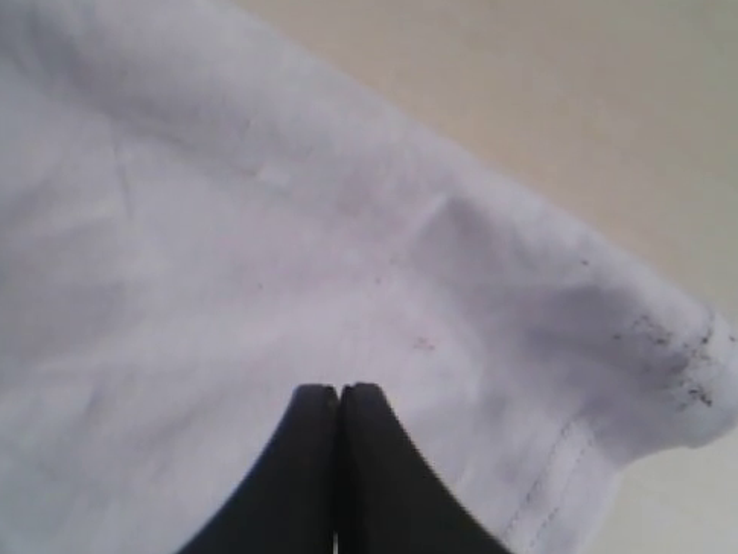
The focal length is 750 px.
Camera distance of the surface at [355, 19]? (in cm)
About 17.6cm
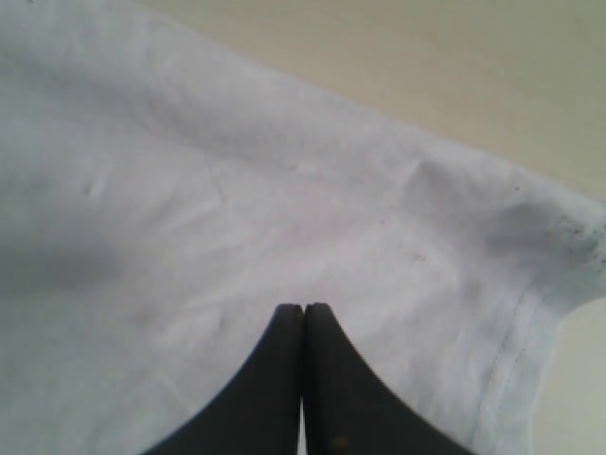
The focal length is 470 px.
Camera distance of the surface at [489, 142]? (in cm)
About 18.3cm
